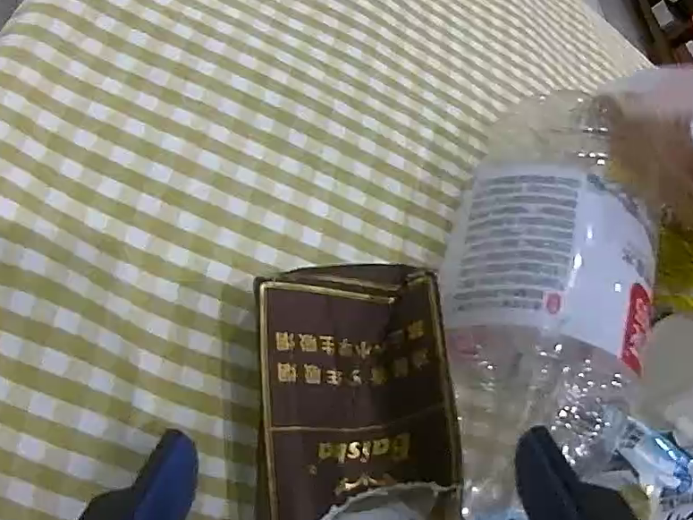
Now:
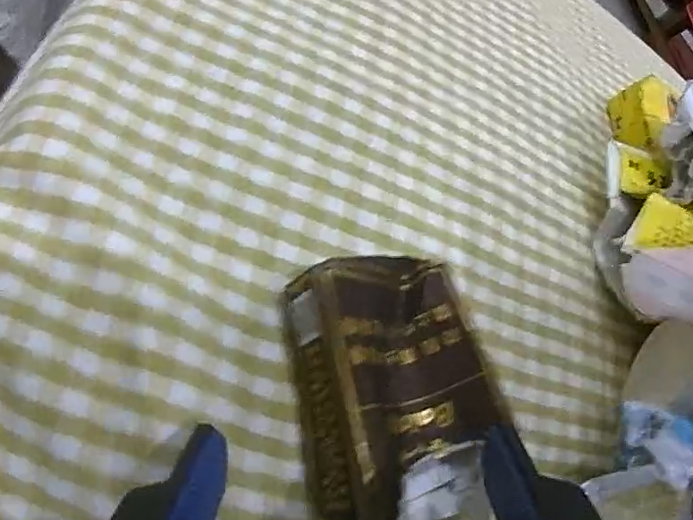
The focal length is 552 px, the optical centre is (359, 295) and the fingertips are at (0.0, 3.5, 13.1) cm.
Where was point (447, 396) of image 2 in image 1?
[406, 425]
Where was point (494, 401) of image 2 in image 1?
[449, 437]
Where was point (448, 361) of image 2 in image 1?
[413, 386]
